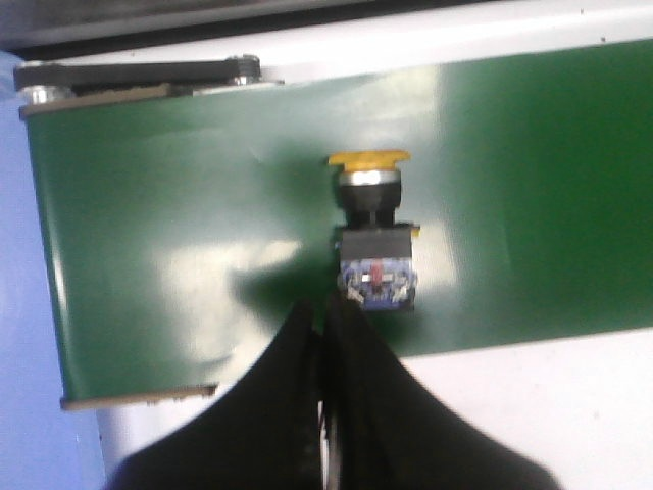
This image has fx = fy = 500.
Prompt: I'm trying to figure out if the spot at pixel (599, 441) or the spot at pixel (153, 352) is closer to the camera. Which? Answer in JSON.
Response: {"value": "spot at pixel (153, 352)"}

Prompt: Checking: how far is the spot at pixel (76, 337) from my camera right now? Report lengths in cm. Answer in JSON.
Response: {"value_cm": 25.1}

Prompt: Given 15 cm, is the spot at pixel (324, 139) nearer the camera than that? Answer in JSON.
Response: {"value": false}

